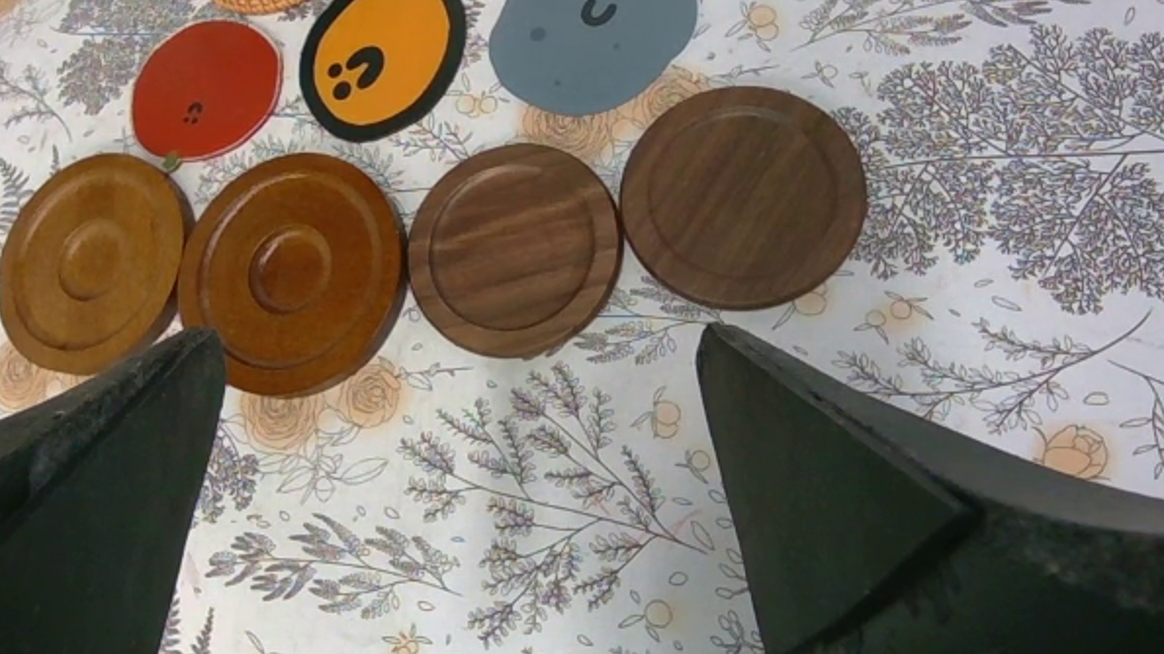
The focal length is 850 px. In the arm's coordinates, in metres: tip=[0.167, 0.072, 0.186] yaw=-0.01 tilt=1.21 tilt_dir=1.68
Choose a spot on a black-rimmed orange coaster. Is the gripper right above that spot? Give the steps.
Black-rimmed orange coaster: at (390, 36)
Spot straight below the gripper: (620, 437)
Gap right in the picture ≈ -0.096 m
Gap up in the picture ≈ 0.188 m
Picture right, in the arm's axes = (cos(yaw), sin(yaw)) = (cos(-0.01), sin(-0.01)) = (1.000, -0.010)
Picture up, in the arm's axes = (-sin(yaw), cos(yaw)) = (0.010, 1.000)
Move = gap right * picture right + gap up * picture up = -0.096 * (1.000, -0.010) + 0.188 * (0.010, 1.000) = (-0.094, 0.189) m
Target = tip + move = (0.167, 0.072) + (-0.094, 0.189) = (0.073, 0.261) m
Length of the move = sqrt((-0.094)^2 + 0.189^2) = 0.211 m
Lined up (within 0.02 m)? 0.211 >= 0.02, so no
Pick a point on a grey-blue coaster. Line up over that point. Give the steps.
Grey-blue coaster: at (597, 22)
Spot straight below the gripper: (620, 437)
Gap right in the picture ≈ 0.001 m
Gap up in the picture ≈ 0.176 m
Picture right, in the arm's axes = (cos(yaw), sin(yaw)) = (cos(-0.01), sin(-0.01)) = (1.000, -0.010)
Picture up, in the arm's axes = (-sin(yaw), cos(yaw)) = (0.010, 1.000)
Move = gap right * picture right + gap up * picture up = 0.001 * (1.000, -0.010) + 0.176 * (0.010, 1.000) = (0.003, 0.176) m
Target = tip + move = (0.167, 0.072) + (0.003, 0.176) = (0.170, 0.248) m
Length of the move = sqrt(0.003^2 + 0.176^2) = 0.176 m
Lined up already (within 0.02 m)? 0.176 >= 0.02, so no
